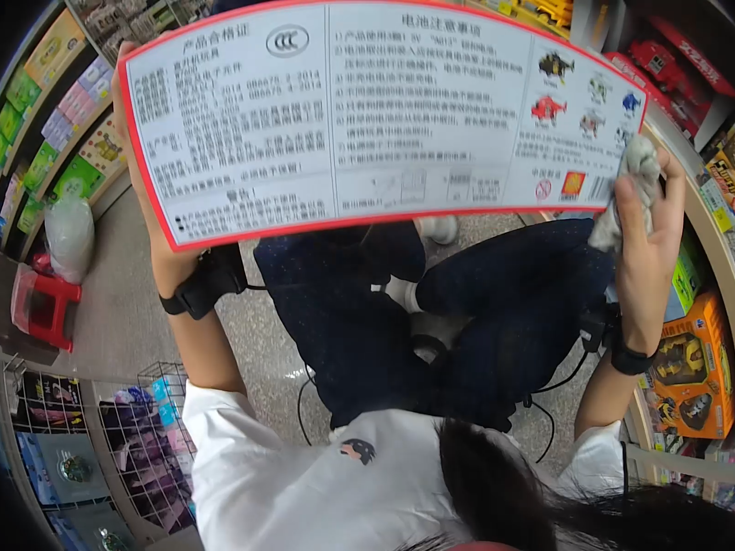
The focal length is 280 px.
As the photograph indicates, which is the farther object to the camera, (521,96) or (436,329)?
(436,329)

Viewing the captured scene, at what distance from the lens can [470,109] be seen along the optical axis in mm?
95

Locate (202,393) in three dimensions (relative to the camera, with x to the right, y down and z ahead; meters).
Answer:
(-0.191, 0.134, 0.263)

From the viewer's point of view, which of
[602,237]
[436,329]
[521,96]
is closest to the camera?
[521,96]

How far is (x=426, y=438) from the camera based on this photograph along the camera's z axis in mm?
312

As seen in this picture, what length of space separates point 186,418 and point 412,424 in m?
0.283

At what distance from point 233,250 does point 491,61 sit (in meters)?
0.253

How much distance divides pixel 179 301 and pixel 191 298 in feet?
0.040

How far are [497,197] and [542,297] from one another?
27.4 centimetres

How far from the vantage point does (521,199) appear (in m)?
0.128

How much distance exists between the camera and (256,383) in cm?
67.7

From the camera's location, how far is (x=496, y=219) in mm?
695

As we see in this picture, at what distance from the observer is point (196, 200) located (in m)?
0.103

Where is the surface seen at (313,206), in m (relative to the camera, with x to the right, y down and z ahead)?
(-0.023, -0.029, 0.117)

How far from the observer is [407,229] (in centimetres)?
46.7

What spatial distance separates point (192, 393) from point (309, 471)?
0.160 metres

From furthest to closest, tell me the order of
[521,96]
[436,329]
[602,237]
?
[436,329]
[602,237]
[521,96]

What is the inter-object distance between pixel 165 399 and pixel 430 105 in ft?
2.389

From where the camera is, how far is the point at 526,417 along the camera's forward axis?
0.539 metres

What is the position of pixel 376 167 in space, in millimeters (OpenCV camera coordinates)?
(3, -44, 109)

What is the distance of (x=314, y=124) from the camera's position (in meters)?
0.093
